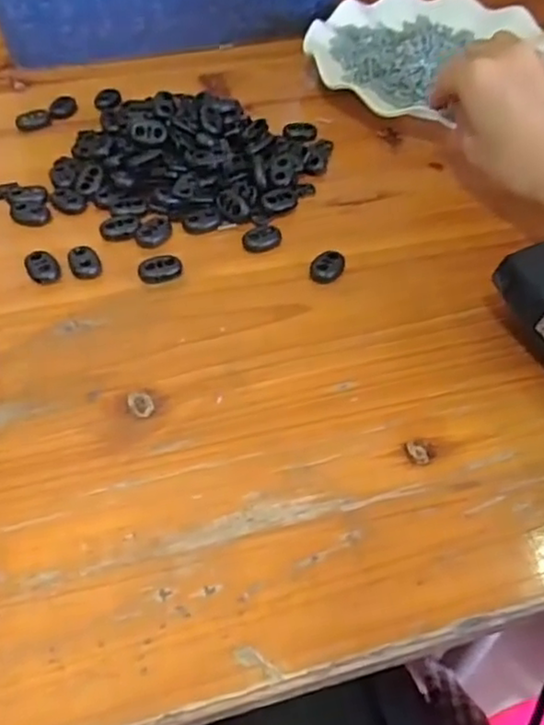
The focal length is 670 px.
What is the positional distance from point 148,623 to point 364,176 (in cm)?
28.3

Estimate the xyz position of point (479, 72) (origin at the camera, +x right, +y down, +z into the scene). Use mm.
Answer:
(107, -150, 337)

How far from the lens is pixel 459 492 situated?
261 millimetres

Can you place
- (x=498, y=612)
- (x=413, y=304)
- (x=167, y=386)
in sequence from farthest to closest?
(x=413, y=304) > (x=167, y=386) > (x=498, y=612)

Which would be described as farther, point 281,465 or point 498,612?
point 281,465

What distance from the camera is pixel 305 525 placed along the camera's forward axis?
25.1cm

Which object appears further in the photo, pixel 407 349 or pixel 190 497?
pixel 407 349

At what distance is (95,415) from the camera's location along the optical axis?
0.284 metres

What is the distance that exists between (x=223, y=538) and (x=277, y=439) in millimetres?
48

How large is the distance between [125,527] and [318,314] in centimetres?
13.6

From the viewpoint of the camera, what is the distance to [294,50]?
49.1 cm

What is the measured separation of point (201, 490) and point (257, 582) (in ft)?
0.140

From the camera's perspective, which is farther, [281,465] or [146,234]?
[146,234]

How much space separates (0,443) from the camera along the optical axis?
27.5 cm

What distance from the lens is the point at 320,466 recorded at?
268 millimetres

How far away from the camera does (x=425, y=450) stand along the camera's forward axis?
27.3cm

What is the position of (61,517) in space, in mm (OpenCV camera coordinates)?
(-79, 58, 253)

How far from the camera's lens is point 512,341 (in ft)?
1.023

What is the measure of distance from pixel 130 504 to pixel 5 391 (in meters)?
0.082

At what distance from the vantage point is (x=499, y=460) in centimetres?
27.1

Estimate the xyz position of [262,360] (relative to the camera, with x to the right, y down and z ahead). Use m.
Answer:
(-0.004, -0.001, 0.304)

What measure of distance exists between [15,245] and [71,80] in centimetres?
18.0

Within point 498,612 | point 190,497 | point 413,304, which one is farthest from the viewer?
point 413,304
